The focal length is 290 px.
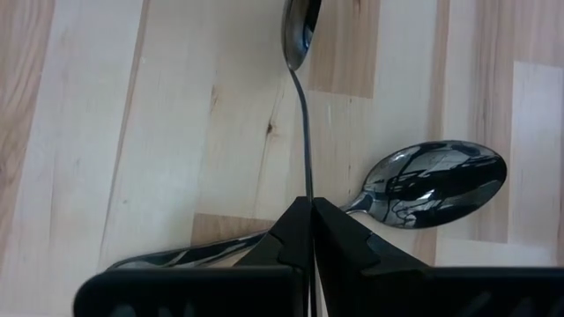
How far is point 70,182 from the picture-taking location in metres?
0.14

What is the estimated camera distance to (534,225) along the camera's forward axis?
0.16 m

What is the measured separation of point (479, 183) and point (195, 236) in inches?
5.59

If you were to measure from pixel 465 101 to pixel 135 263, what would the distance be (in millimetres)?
201

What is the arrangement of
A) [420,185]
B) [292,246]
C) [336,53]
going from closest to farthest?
[292,246] < [420,185] < [336,53]

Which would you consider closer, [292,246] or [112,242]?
[292,246]

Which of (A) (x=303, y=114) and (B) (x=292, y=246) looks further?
(A) (x=303, y=114)

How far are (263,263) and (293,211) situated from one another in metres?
0.03

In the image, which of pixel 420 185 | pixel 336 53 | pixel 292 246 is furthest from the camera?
pixel 336 53

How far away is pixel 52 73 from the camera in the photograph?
0.483 feet

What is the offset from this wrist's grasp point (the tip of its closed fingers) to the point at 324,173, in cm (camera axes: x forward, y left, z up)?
(4.5, -1.1, 1.3)

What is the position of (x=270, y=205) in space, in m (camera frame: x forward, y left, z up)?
(0.151, 0.008, -0.023)

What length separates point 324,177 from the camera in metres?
0.15

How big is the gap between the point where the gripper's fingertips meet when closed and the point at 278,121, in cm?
6.3

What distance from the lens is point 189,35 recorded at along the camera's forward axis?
0.15 meters

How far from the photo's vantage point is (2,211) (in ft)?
0.46

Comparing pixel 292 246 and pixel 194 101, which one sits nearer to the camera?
pixel 292 246

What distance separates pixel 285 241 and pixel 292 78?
0.359 feet

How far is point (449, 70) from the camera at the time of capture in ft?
0.54

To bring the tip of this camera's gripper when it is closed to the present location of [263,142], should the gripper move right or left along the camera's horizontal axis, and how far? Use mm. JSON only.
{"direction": "left", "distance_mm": 22}

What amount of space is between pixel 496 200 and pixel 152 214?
18.9 centimetres

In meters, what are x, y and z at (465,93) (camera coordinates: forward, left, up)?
(0.165, -0.106, 0.040)

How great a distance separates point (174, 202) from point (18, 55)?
0.11 m

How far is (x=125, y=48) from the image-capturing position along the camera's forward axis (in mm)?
151

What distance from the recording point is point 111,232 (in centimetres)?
14.3

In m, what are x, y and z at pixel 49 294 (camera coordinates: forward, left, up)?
(0.138, 0.115, -0.065)

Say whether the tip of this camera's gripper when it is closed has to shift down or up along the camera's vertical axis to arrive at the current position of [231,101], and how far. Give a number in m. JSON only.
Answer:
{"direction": "up", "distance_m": 0.052}
